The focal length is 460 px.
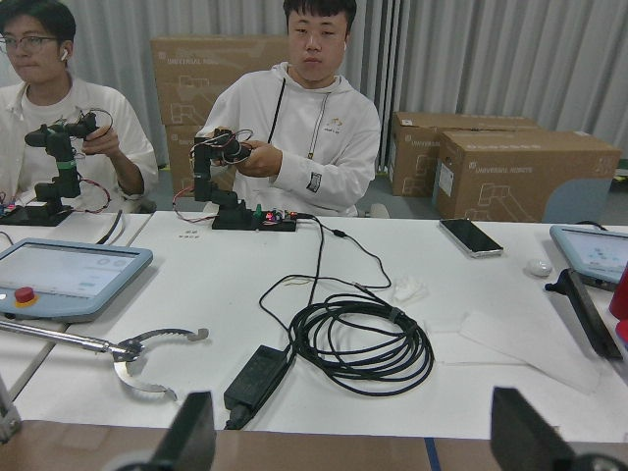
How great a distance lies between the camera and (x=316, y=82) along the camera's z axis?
1.12 meters

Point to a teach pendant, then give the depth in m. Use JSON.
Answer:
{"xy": [63, 276], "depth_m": 0.808}

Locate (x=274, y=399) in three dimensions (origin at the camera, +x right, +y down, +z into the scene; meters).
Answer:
(-0.050, 0.198, 0.549)

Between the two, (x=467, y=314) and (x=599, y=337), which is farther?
(x=467, y=314)

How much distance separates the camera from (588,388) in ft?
1.93

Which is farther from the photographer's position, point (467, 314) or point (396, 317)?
point (467, 314)

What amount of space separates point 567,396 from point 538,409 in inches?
1.96

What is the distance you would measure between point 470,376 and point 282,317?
301 mm

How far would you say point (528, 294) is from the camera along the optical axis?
0.80m

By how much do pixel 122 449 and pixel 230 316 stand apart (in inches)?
11.11

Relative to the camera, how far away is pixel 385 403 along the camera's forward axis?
54.8cm

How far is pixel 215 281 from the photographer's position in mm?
825

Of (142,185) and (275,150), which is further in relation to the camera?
(142,185)

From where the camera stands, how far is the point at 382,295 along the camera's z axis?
2.625ft

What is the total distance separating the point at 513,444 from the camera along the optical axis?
0.421ft

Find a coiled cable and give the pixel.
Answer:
(358, 339)

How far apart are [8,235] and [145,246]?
0.30 metres

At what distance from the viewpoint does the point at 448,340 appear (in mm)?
688

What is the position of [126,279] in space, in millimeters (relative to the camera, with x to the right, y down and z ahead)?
(-327, 75, 786)
